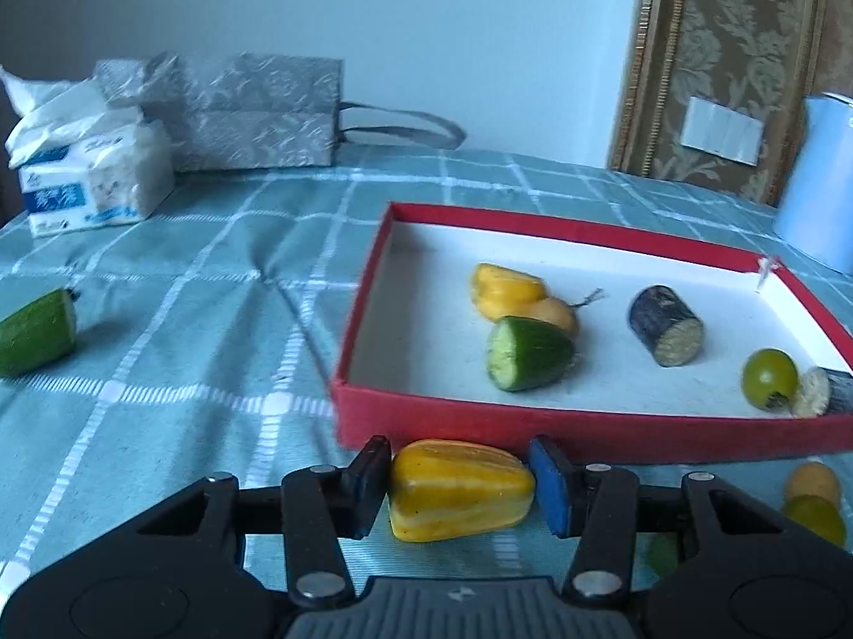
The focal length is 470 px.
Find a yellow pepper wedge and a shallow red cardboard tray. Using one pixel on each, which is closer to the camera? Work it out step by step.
Yellow pepper wedge: at (502, 290), depth ~ 24.7 cm
Shallow red cardboard tray: at (365, 409), depth ~ 16.1 cm
Depths: 16.1 < 24.7
Answer: shallow red cardboard tray
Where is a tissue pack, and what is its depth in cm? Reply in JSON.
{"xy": [113, 177], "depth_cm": 28.9}
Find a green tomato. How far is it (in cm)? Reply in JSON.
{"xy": [771, 372], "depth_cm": 21.1}
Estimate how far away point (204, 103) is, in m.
0.389
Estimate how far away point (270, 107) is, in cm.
41.3
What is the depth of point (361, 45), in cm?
60.7
